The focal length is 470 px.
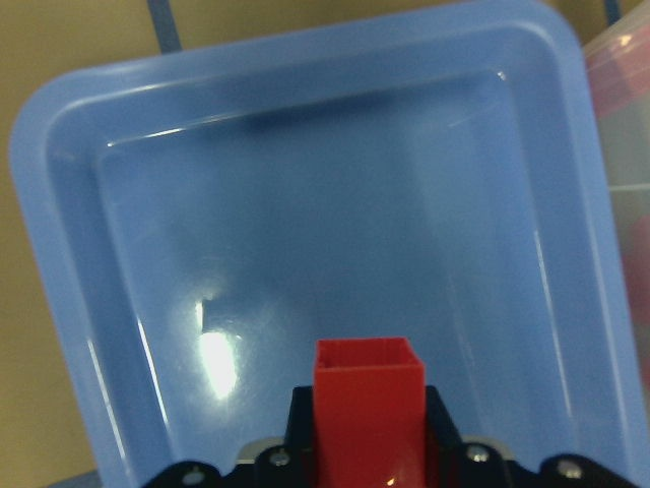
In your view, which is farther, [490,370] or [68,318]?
[490,370]

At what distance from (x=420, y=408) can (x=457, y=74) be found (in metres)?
0.181

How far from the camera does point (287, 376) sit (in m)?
0.240

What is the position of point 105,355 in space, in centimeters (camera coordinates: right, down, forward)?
(-9.6, 4.7, 20.4)

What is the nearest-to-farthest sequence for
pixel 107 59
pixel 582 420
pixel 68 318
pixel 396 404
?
pixel 396 404
pixel 68 318
pixel 107 59
pixel 582 420

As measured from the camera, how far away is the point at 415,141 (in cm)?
24.5

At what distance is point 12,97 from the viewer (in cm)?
21.6

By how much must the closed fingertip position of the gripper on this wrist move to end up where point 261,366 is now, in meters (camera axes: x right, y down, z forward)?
(-0.046, 0.003, 0.077)

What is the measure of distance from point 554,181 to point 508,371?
0.104 m

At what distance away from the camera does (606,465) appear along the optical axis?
0.245 meters

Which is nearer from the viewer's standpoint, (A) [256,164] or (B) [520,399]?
(A) [256,164]

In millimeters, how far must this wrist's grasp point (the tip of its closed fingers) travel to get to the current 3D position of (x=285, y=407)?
90

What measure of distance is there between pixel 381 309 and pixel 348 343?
9.3 cm

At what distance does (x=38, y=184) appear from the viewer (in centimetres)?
19.2

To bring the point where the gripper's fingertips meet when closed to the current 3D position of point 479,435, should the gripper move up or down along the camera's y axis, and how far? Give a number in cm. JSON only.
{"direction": "down", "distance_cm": 4.6}

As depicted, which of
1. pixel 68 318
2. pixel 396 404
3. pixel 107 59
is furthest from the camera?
pixel 107 59

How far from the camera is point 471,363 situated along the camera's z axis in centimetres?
25.4

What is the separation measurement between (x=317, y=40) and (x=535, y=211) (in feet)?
0.472

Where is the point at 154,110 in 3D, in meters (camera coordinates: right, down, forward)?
(-0.077, -0.060, 0.210)

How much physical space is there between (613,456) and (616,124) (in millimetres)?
166

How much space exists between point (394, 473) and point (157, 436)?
0.157 meters

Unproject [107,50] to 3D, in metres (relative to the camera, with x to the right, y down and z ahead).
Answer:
(-0.104, -0.092, 0.221)

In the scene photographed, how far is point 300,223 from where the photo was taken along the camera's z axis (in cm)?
23.7

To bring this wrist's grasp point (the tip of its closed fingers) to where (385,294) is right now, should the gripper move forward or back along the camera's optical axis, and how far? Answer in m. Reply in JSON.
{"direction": "forward", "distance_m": 0.085}

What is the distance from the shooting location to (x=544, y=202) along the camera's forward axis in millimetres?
245

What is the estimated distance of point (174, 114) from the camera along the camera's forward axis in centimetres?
21.5

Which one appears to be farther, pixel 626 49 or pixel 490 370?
pixel 490 370
